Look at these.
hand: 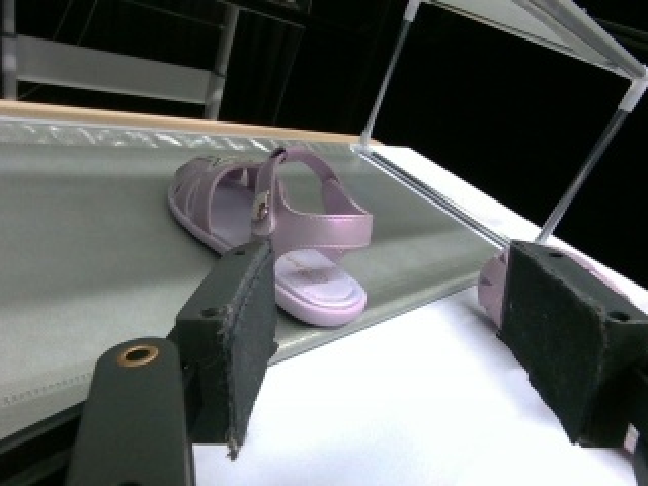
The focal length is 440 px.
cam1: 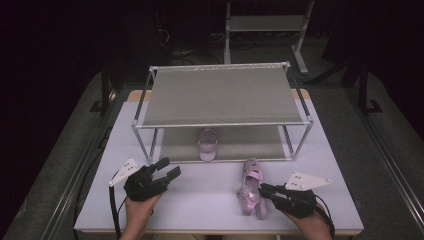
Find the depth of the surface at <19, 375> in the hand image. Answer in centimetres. The surface at <19, 375> in the hand image lies at roughly 17.3 cm from the camera.
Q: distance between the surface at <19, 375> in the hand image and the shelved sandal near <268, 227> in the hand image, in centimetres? The segment joining the surface at <19, 375> in the hand image and the shelved sandal near <268, 227> in the hand image has a length of 11.9 cm.
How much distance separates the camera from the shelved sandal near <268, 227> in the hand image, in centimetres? Looking through the camera, the shelved sandal near <268, 227> in the hand image is about 23.0 cm away.
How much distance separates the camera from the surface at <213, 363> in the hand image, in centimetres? The depth of the surface at <213, 363> in the hand image is 7.2 cm.
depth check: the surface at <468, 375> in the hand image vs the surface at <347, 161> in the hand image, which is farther Seen from the camera, of the surface at <468, 375> in the hand image and the surface at <347, 161> in the hand image the further one is the surface at <347, 161> in the hand image.
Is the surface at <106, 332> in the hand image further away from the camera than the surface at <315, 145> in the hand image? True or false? False.
